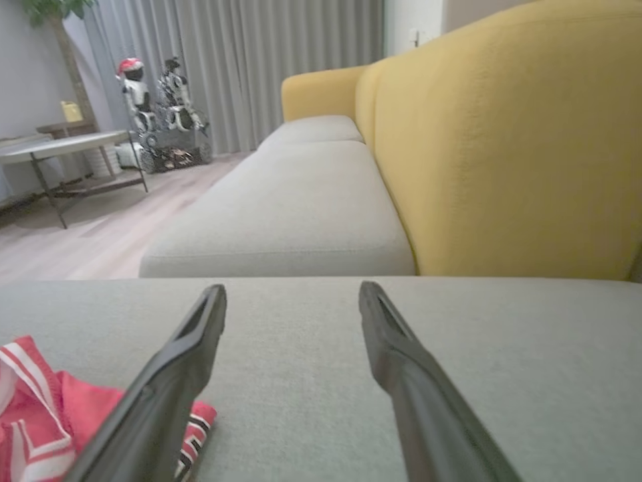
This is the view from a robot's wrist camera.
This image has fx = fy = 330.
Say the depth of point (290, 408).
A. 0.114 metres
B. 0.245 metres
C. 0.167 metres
B
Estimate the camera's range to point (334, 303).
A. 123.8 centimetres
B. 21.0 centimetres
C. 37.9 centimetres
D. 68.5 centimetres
C
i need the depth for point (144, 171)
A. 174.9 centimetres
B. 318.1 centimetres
B
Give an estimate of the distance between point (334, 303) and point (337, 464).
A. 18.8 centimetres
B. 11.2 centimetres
A
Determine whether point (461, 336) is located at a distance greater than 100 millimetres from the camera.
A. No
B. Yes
B
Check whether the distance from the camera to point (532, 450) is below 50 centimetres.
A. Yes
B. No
A
